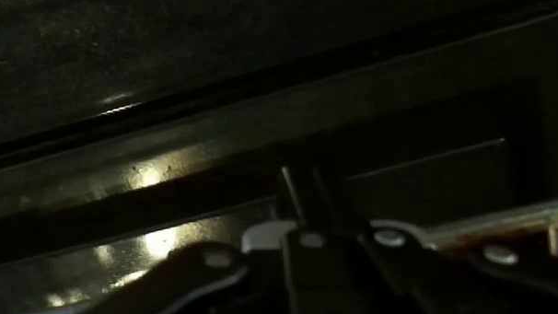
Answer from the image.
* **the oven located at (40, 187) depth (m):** 0.481
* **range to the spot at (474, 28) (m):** 0.441
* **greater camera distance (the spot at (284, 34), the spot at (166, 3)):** spot at (284, 34)
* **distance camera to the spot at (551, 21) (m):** 0.442
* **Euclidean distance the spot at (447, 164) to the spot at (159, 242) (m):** 0.212
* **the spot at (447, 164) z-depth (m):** 0.480
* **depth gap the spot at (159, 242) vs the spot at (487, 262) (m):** 0.376
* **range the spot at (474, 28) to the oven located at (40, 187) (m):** 0.317
